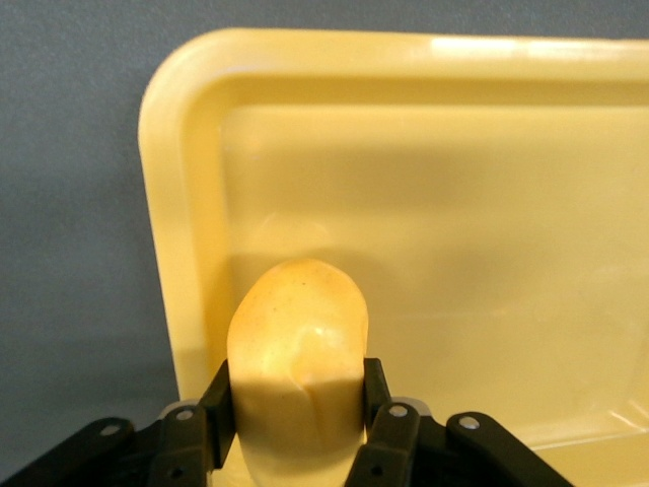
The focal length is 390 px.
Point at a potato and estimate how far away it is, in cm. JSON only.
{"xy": [298, 327], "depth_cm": 13.0}
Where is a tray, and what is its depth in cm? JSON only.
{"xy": [467, 172], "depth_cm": 18.6}
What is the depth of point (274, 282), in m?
0.142
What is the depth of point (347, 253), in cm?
18.9
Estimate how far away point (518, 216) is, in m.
0.198
